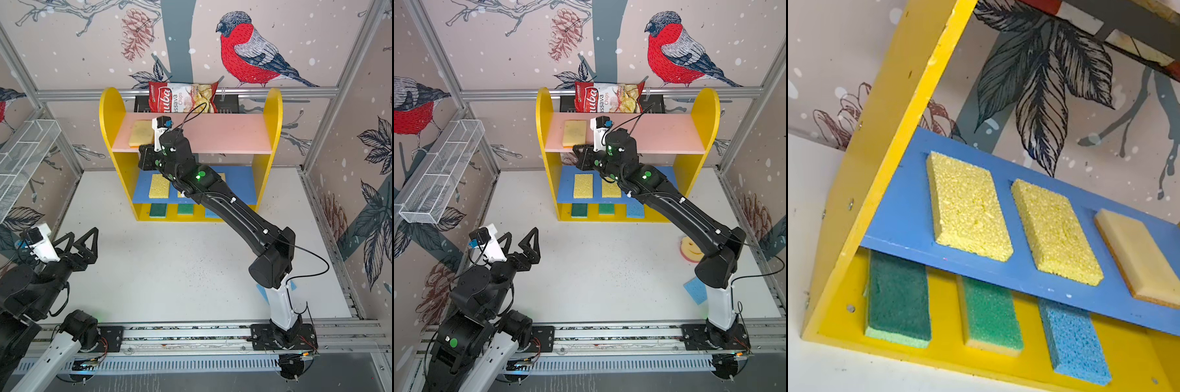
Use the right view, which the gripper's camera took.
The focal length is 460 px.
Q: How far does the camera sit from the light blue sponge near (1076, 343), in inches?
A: Roughly 24.0 in.
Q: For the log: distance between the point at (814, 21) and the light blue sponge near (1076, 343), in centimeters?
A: Roughly 53.5 cm.
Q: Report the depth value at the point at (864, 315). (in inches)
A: Roughly 19.4 in.
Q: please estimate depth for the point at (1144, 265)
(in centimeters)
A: Roughly 54.0 cm.
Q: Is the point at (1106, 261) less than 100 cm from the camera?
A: Yes.
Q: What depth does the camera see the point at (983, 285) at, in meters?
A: Roughly 0.591 m.
